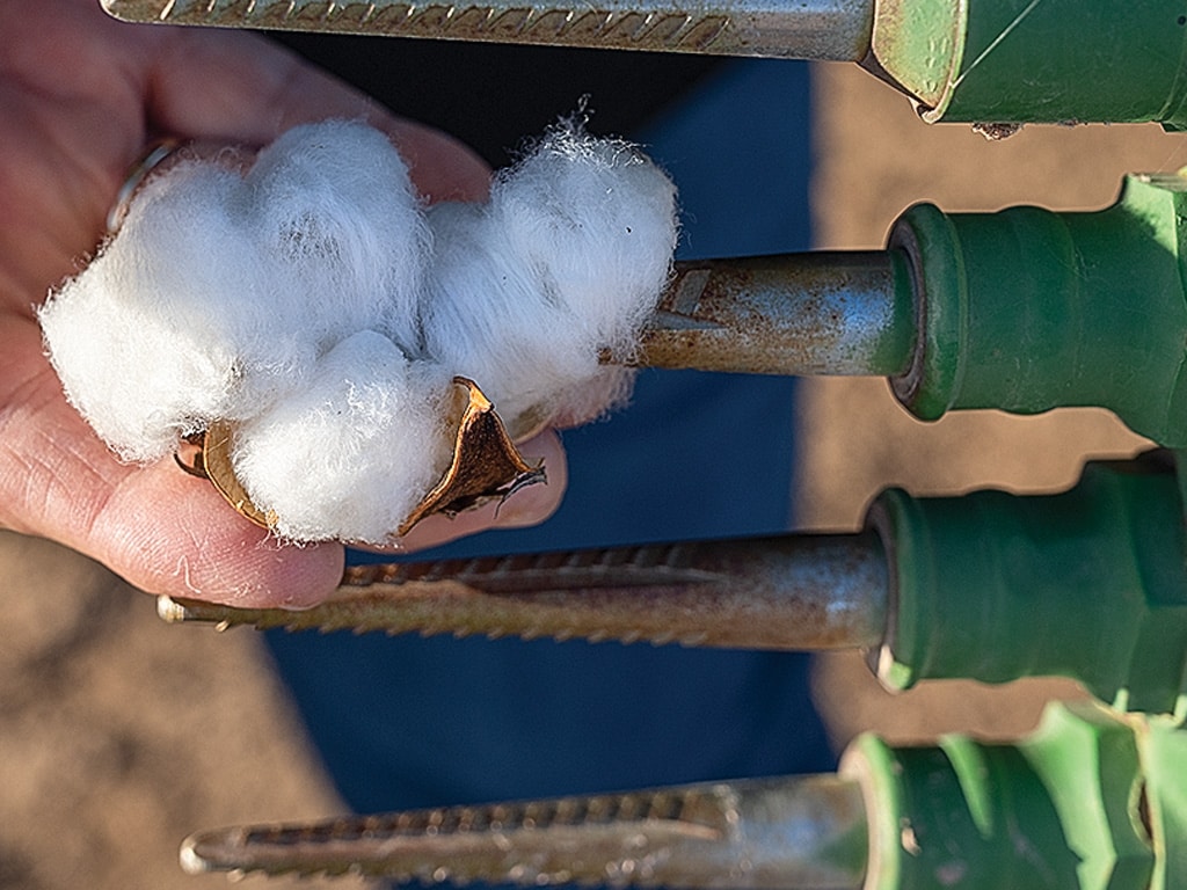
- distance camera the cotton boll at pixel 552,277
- The cotton boll at pixel 552,277 sits about 279 mm away.
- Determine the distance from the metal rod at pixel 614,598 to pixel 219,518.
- I'd say 61 mm.
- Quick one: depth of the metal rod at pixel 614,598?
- Somewhere near 306 mm.
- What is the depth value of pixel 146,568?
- It's roughly 310 mm from the lens.
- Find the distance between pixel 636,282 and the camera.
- Around 275 mm.
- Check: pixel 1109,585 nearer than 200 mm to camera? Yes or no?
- No
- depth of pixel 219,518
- Around 307 mm.
